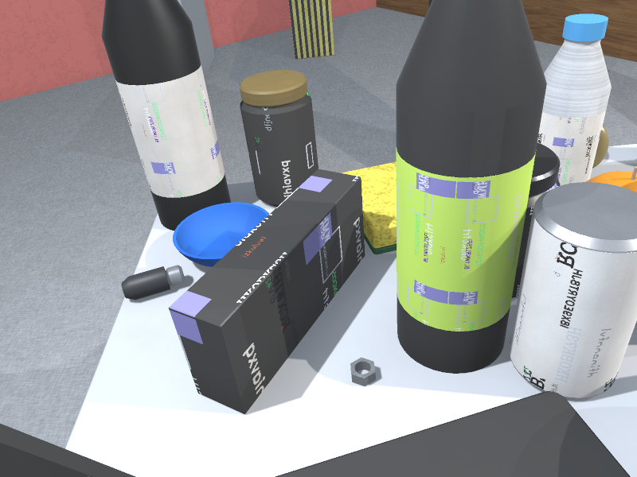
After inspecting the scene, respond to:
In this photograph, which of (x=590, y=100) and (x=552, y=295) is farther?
(x=590, y=100)

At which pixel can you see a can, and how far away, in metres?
[577,289], 0.278 metres

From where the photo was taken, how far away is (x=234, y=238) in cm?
50.0

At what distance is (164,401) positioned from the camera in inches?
13.99

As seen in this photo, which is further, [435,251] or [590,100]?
[590,100]

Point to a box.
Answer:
(271, 289)

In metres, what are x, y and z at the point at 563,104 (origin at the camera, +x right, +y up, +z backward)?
(0.196, 0.107, -0.420)

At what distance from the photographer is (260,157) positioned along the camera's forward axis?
512mm

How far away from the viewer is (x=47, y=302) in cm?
154.3

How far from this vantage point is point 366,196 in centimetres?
49.4

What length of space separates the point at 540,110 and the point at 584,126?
0.197m

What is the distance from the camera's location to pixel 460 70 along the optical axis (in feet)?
0.800

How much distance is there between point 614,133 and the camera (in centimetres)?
208.7

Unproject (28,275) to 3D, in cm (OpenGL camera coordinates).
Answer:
(-92.0, -11.7, -166.2)

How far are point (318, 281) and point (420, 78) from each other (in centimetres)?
18.2

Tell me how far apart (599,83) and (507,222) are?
8.01 inches

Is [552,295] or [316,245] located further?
[316,245]

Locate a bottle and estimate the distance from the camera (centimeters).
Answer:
(576,98), 41.3 centimeters

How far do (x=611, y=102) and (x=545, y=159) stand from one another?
235.1cm

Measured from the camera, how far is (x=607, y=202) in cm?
28.7

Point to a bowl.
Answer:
(216, 230)
